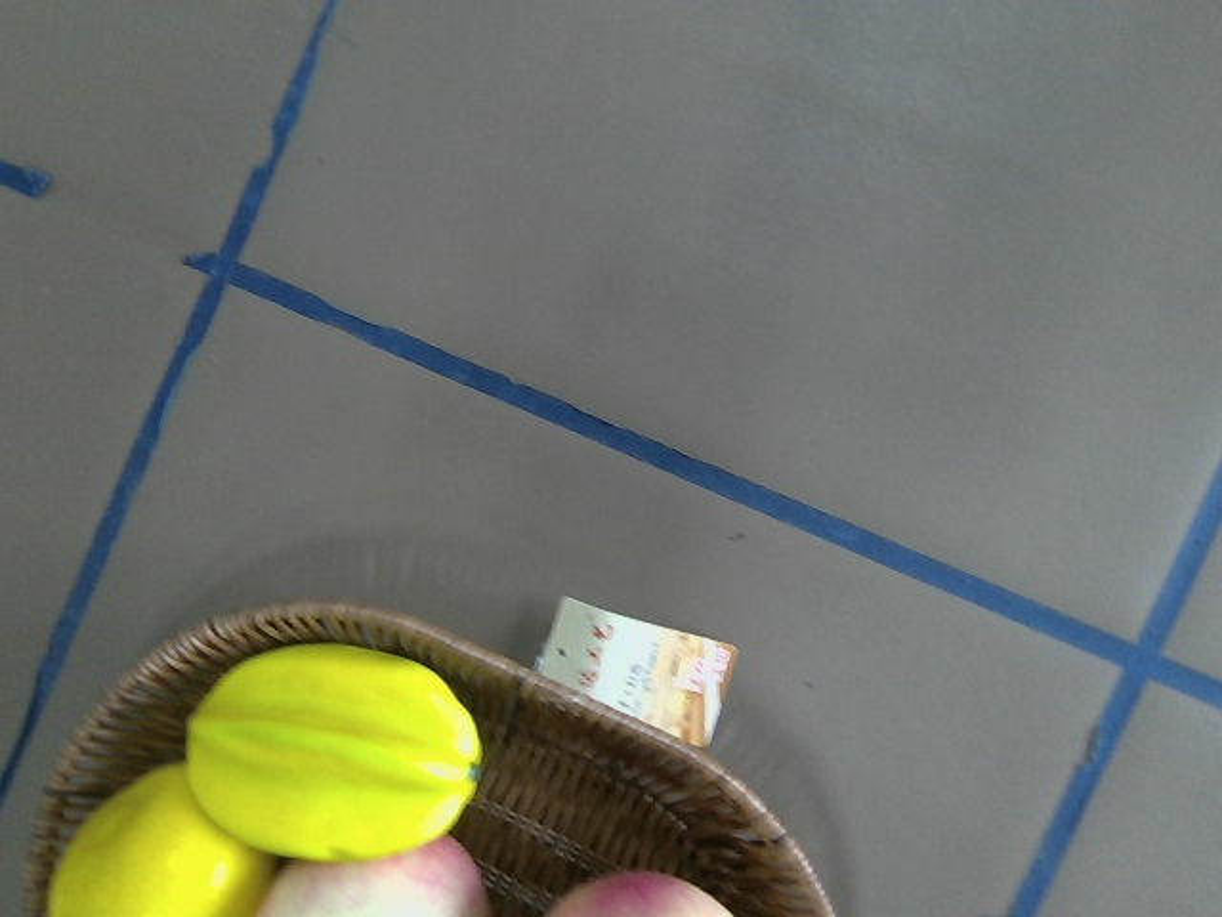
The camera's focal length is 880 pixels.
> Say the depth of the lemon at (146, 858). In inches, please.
Depth: 11.7 inches.
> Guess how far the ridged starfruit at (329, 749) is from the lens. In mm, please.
The ridged starfruit at (329, 749) sits about 290 millimetres away.
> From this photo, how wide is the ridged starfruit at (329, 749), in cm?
About 7.2 centimetres, judging by the image.
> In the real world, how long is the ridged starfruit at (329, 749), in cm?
10.2 centimetres end to end.
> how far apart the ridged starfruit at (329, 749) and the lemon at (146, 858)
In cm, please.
Just about 7.6 centimetres.
